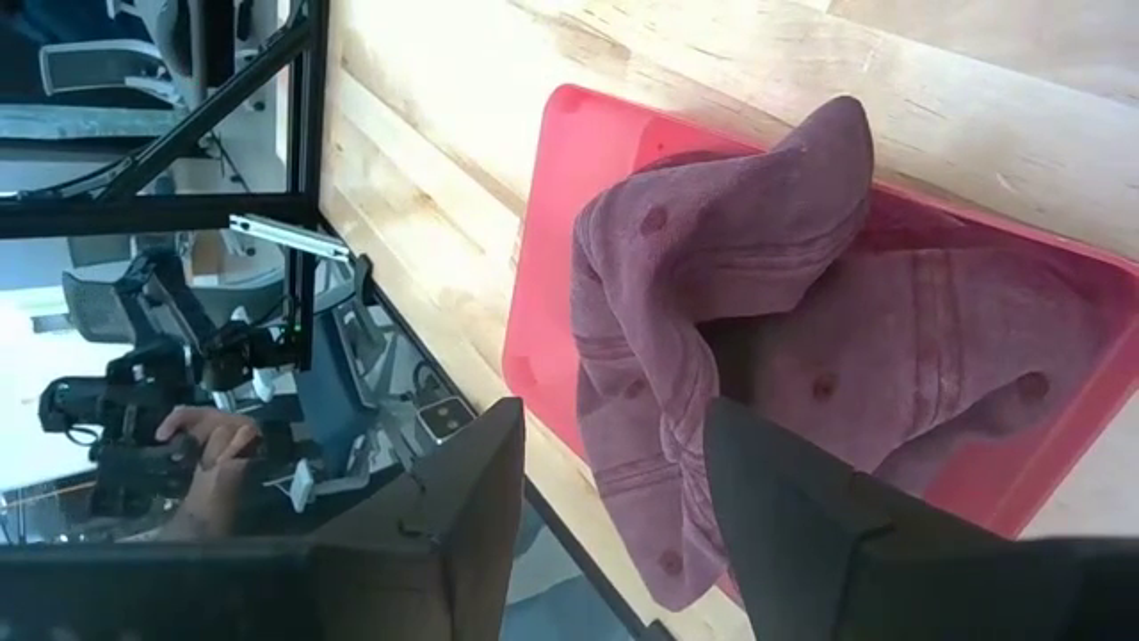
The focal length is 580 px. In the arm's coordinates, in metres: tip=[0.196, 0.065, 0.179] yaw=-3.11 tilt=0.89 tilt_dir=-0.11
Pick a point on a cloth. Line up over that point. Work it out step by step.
Cloth: pixel (899, 330)
Where the gripper would land: (868, 332)
Offset right in the image ~ 0.007 m
Offset up in the image ~ 0.003 m
Image right, in the arm's axes = (cos(yaw), sin(yaw)) = (cos(-3.11), sin(-3.11)) = (-1.000, -0.032)
Image up, in the arm's axes = (-sin(yaw), cos(yaw)) = (0.032, -1.000)
Move = offset right * image right + offset up * image up = 0.007 * (-1.000, -0.032) + 0.003 * (0.032, -1.000) = (-0.007, -0.003) m
Target = tip + move = (0.196, 0.065) + (-0.007, -0.003) = (0.189, 0.062) m
Length of the move = sqrt((-0.007)**2 + (-0.003)**2) = 0.008 m
Lined up already (within 0.02 m)? 0.008 < 0.02, so yes
